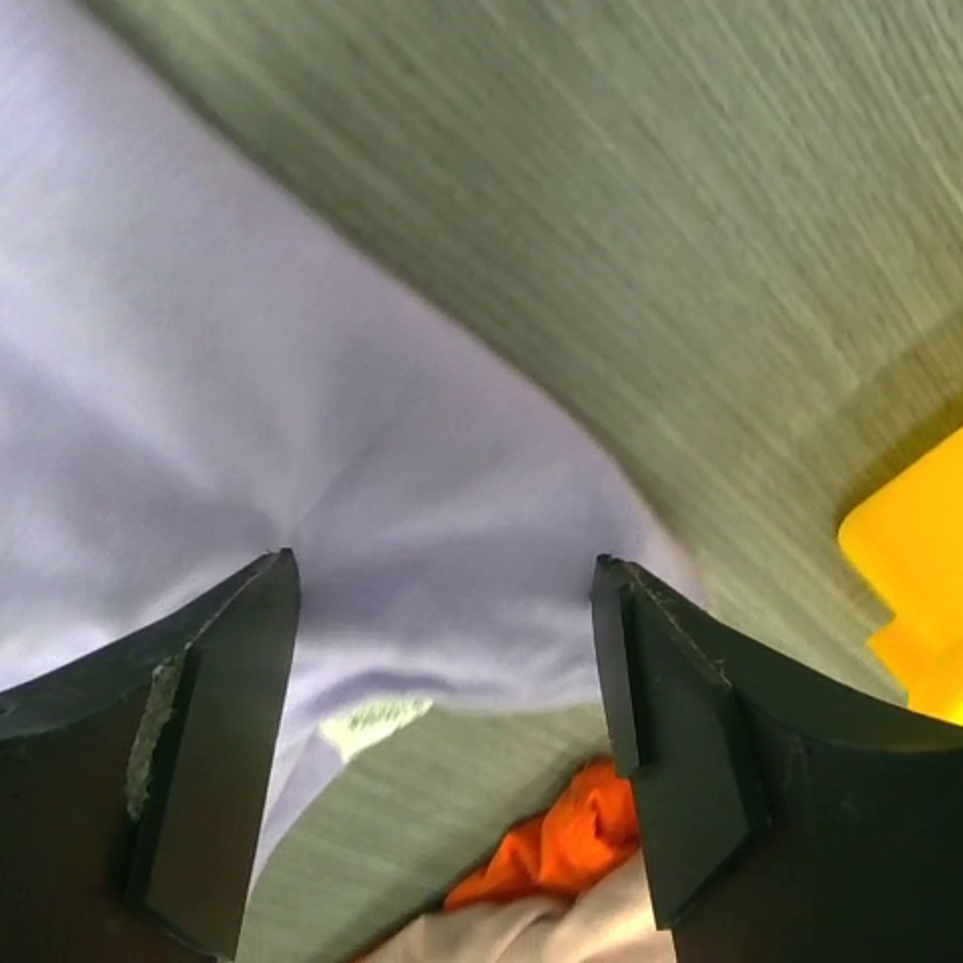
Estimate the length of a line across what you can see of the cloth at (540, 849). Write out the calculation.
Real size ~ 2.7 cm
Endpoints: (520, 825), (579, 894)
Size in pixels = sqrt((579 - 520)**2 + (894 - 825)**2) = 91 px
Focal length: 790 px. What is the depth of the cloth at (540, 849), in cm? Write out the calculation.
Depth = focal length * real size / size in pixels = 790 * 2.7 / 91 = 23.4 cm
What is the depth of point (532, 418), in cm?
15.6
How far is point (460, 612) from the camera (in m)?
0.160
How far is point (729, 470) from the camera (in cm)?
17.9
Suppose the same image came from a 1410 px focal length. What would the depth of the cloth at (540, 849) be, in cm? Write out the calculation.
Depth = focal length * real size / size in pixels = 1410 * 2.7 / 91 = 41.8 cm
